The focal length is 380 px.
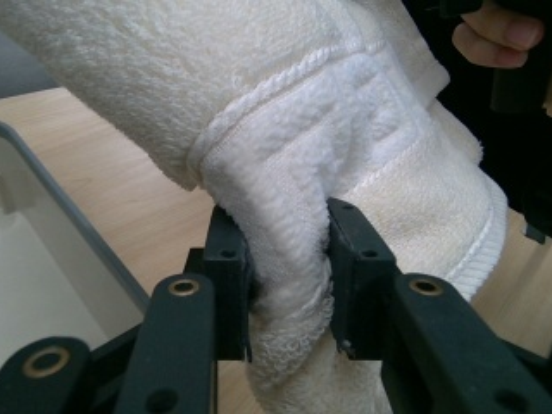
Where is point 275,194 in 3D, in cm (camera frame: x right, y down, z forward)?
(0.0, -0.3, 8.5)

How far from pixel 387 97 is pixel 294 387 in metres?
0.09

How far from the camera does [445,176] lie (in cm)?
14.2

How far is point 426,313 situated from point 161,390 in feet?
0.14

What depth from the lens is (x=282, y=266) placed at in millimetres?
87

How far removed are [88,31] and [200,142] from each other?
0.03 meters

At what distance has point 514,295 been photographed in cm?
37.6

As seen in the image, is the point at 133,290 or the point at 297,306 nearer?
the point at 297,306

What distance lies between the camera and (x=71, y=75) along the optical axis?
0.07 m

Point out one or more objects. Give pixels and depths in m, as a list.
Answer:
- towel (294, 259): 0.087 m

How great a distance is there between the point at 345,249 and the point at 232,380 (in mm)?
207

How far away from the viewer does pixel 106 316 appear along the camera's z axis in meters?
0.23

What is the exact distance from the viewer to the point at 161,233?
1.090 ft

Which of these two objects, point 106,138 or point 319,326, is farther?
point 106,138

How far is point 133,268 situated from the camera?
299mm

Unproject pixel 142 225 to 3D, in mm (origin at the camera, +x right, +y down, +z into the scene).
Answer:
(-123, 17, 335)

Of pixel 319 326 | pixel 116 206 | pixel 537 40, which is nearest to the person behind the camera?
pixel 319 326

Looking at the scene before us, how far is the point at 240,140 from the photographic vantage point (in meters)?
0.08
